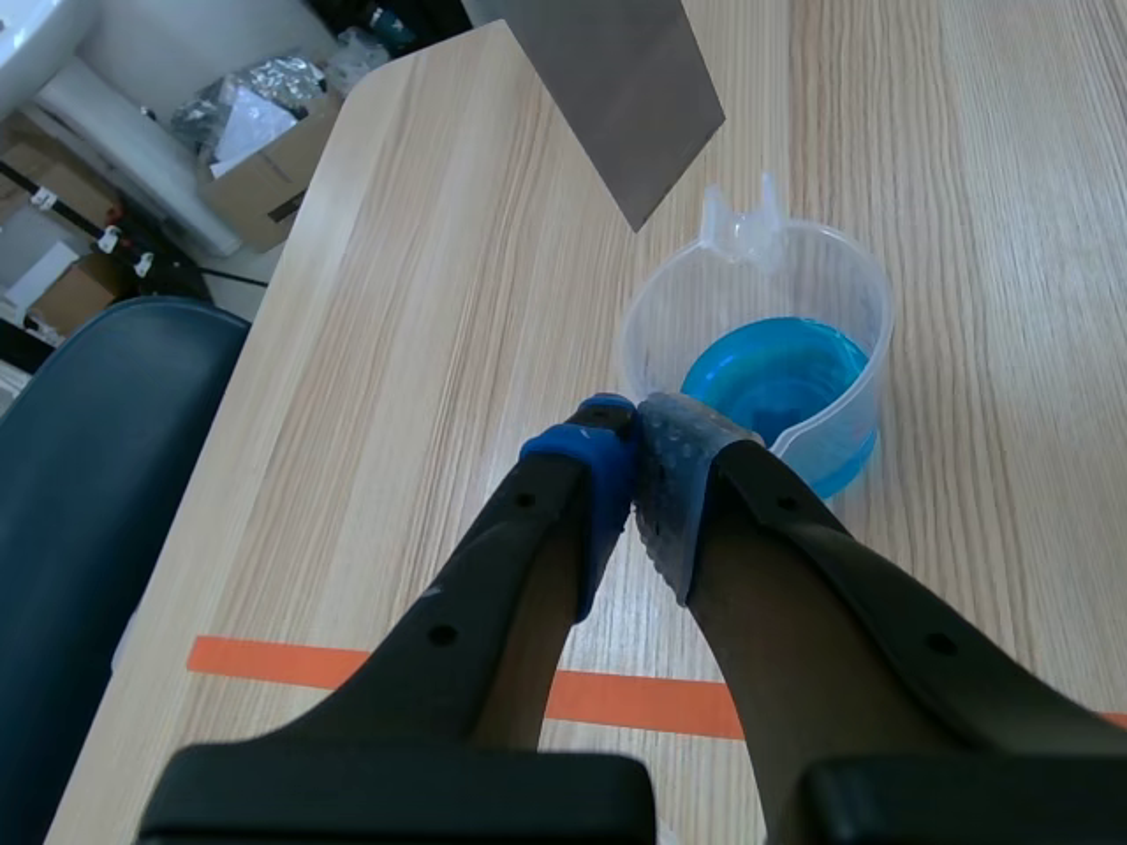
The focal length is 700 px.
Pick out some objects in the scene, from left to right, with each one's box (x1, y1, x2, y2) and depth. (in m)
cardboard box: [0, 114, 120, 239]; 1.813 m
dark blue chair: [0, 298, 248, 845]; 0.486 m
cardboard box: [7, 243, 129, 336]; 1.823 m
clear plastic bag: [171, 53, 326, 155]; 1.971 m
orange tape strip: [187, 636, 743, 739]; 0.268 m
cardboard box: [197, 95, 340, 252]; 2.020 m
clear plastic bag: [326, 26, 389, 97]; 1.973 m
clear plastic cup: [618, 174, 893, 498]; 0.283 m

